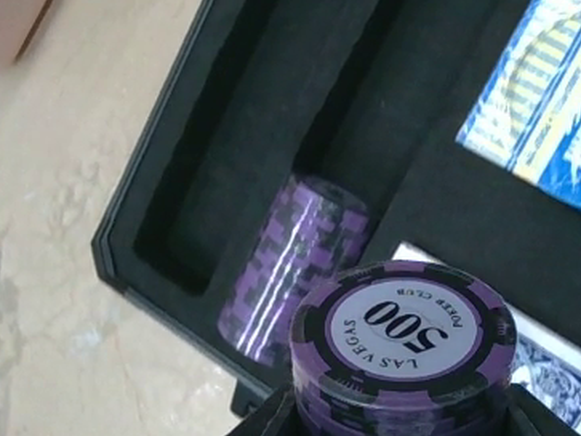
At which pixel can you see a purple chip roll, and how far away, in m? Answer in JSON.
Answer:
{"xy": [404, 342], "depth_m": 0.112}

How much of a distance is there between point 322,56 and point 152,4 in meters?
0.133

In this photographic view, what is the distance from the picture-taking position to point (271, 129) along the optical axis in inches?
11.85

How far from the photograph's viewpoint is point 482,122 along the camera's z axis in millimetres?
230

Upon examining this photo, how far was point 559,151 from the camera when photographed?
21.5 cm

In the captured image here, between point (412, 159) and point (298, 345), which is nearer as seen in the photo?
point (298, 345)

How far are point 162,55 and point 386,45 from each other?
13.4 cm

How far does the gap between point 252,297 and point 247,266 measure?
1.2 cm

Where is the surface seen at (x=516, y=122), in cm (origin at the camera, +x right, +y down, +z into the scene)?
(7.5, -3.2, 22.2)

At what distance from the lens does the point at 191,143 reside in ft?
0.999

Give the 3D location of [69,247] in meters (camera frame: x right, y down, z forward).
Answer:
(-0.113, 0.016, 0.390)

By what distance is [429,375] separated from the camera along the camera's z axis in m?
0.106

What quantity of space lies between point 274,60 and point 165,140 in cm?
5.6

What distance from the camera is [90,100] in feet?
1.249

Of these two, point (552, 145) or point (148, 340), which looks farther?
point (148, 340)

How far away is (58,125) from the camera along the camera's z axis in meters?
0.391

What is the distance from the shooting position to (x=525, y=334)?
226mm

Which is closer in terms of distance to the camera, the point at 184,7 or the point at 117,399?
the point at 184,7
